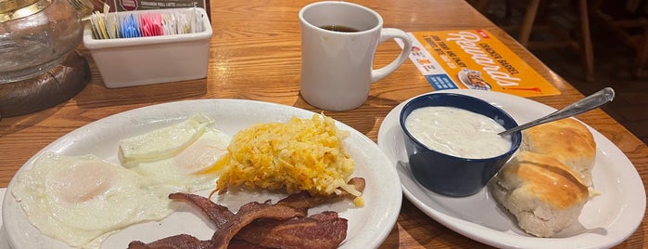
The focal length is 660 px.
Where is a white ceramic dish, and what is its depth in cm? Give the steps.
Pixel: (151, 55)
Edge pixels: (94, 59), (209, 49)
Span in pixels = √((209 − 94)² + (59 − 49)²) = 115 px
Real span ≈ 11.7 cm
Distance = focal length × real span / span in pixels = 660 × 11.7 / 115 = 67.1 cm
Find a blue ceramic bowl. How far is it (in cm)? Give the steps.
Pixel: (451, 165)
Edge pixels: (423, 185), (494, 106)
Span in pixels = √((494 − 423)² + (185 − 106)²) = 106 px
Real span ≈ 8.9 cm
Distance = focal length × real span / span in pixels = 660 × 8.9 / 106 = 55.4 cm
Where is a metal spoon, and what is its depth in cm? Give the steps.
Pixel: (569, 110)
Edge pixels: (500, 135), (614, 93)
Span in pixels = √((614 − 500)² + (135 − 93)²) = 121 px
Real span ≈ 10.5 cm
Distance = focal length × real span / span in pixels = 660 × 10.5 / 121 = 57.3 cm
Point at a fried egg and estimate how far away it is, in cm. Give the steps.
Pixel: (178, 153)
Edge pixels: (120, 157), (226, 150)
Span in pixels = √((226 − 120)² + (157 − 150)²) = 106 px
Real span ≈ 9.1 cm
Distance = focal length × real span / span in pixels = 660 × 9.1 / 106 = 56.7 cm
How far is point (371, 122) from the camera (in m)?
0.67
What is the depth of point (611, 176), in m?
0.60
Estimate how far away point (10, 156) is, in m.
0.58
